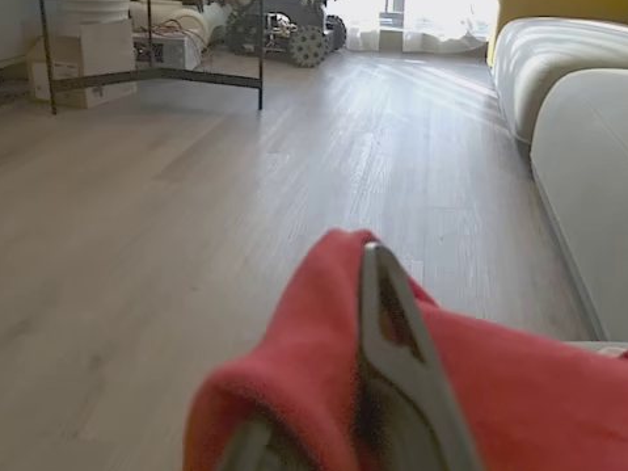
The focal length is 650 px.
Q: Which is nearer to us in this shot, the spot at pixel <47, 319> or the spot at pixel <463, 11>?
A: The spot at pixel <47, 319>
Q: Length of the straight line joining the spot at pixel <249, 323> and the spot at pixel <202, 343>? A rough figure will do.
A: 4 inches
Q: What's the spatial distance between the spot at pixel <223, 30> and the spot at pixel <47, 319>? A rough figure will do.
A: 110 inches
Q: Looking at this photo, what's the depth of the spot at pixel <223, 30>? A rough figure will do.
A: 144 inches
